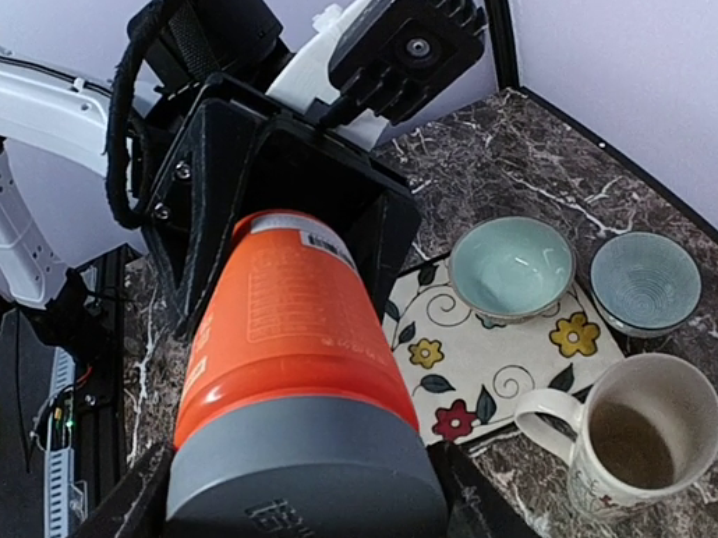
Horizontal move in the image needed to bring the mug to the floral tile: left.
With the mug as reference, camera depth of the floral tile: farther.
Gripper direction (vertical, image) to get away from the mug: up.
